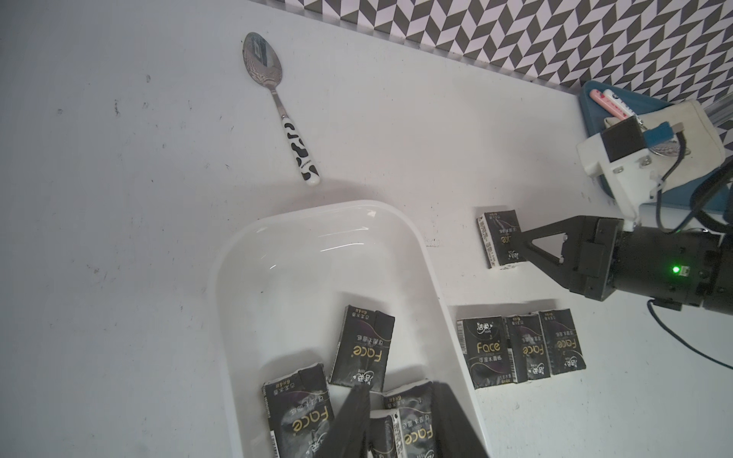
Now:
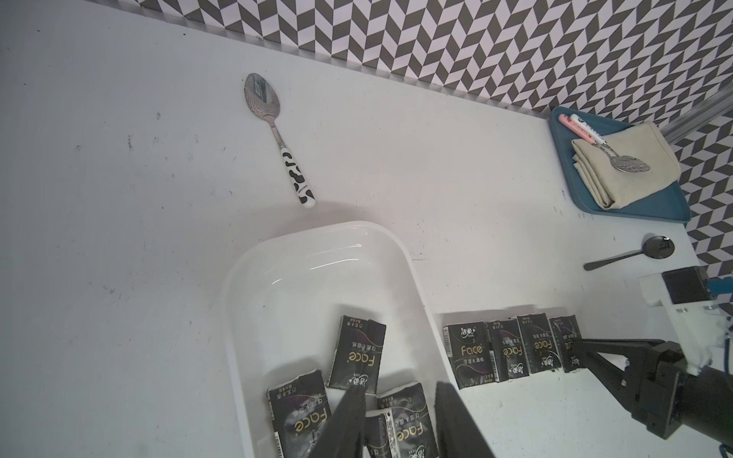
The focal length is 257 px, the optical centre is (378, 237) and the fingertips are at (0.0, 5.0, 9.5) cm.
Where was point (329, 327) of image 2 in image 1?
[332, 317]
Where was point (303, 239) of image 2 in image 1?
[304, 220]
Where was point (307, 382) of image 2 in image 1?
[307, 377]
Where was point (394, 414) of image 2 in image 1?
[402, 415]
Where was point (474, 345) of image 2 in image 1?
[491, 342]
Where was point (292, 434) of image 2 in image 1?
[289, 433]
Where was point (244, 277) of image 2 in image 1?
[238, 261]
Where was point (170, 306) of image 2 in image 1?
[159, 289]
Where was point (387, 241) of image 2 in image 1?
[398, 224]
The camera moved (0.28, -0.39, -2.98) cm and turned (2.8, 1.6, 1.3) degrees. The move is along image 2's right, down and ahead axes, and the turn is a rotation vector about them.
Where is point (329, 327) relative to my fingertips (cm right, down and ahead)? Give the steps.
Match in image 1: (332, 317)
Lens distortion: small
Without the rotation = (332, 317) rotated by (-2.8, -1.6, -1.3) degrees = (326, 333)
Disparity in y = 333 - 327 = 6 px, too small to triangulate
Depth by eye ≈ 27.7 cm
Right of the camera ≈ -5.4 cm
Down from the camera ≈ 9.1 cm
Offset = (right, down, depth) - fingertips = (-5.4, 9.1, 27.7) - (0.0, 5.0, 9.5) = (-5.4, 4.1, 18.2) cm
Between the fingers? no
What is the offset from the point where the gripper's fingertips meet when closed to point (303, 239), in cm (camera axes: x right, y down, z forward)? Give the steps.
Match in image 1: (304, 220)
Lens distortion: small
Without the rotation = (304, 220) rotated by (-2.8, -1.6, -1.3) degrees = (296, 234)
Disparity in x = 296 - 303 = -7 px, too small to triangulate
Depth by eye ≈ 24.1 cm
Right of the camera = (x - centre x) · depth / focal length = (303 - 378) · 24.1 / 257 = -7.0 cm
Down from the camera = (y - centre y) · depth / focal length = (239 - 237) · 24.1 / 257 = 0.2 cm
Offset = (right, down, depth) - fingertips = (-7.0, 0.2, 24.1) - (0.0, 5.0, 9.5) = (-7.0, -4.8, 14.6) cm
Between the fingers? no
